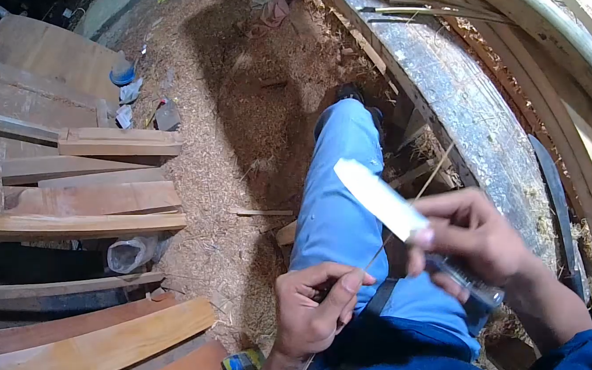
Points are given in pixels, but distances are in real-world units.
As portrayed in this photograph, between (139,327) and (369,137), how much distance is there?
2.629ft

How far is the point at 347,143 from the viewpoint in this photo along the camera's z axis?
1.402 ft

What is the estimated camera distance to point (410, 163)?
77.1cm

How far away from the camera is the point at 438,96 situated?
0.35 meters

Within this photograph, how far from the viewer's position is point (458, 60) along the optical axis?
0.35 m

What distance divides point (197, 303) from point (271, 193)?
0.51m

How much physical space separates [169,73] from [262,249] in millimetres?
1082

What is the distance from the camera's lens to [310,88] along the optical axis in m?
1.03

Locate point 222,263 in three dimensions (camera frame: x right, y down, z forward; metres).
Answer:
(-0.274, 0.283, 0.942)

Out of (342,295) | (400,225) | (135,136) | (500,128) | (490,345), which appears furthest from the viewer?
(135,136)

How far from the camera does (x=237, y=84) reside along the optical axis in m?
1.14

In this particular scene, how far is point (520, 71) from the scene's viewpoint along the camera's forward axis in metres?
0.35

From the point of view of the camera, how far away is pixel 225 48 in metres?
1.21

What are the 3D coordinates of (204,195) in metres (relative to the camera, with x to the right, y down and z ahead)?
(-0.357, 0.041, 1.019)

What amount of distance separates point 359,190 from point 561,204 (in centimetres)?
35.5

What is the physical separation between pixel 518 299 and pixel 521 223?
15.9 centimetres

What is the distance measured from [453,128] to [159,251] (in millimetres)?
1113

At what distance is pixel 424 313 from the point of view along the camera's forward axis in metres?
0.37

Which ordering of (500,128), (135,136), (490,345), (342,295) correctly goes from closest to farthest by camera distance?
(342,295)
(500,128)
(490,345)
(135,136)

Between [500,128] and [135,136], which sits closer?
[500,128]

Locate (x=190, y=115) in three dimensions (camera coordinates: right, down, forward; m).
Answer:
(-0.484, -0.310, 1.137)

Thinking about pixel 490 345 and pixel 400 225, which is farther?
pixel 490 345
